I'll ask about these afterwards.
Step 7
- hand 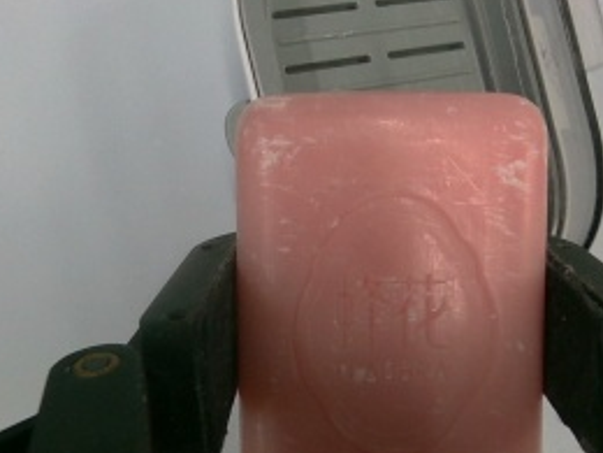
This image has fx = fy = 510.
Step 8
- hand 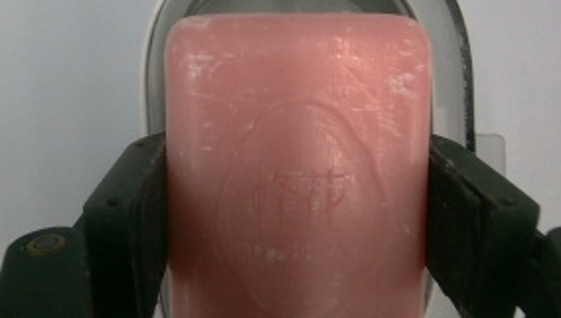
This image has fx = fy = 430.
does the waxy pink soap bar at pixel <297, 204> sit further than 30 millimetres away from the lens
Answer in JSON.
{"answer": true}
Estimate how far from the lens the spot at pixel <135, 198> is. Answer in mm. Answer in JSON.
{"answer_mm": 63}
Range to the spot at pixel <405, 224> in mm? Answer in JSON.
{"answer_mm": 73}
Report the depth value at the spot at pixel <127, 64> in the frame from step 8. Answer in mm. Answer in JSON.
{"answer_mm": 161}
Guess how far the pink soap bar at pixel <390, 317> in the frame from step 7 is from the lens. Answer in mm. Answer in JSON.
{"answer_mm": 68}
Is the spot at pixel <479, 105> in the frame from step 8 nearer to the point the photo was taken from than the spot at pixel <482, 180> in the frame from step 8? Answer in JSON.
{"answer": false}
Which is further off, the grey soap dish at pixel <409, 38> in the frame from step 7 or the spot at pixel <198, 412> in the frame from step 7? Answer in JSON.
{"answer": "grey soap dish at pixel <409, 38> in the frame from step 7"}
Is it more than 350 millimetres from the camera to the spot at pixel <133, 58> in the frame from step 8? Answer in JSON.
{"answer": false}
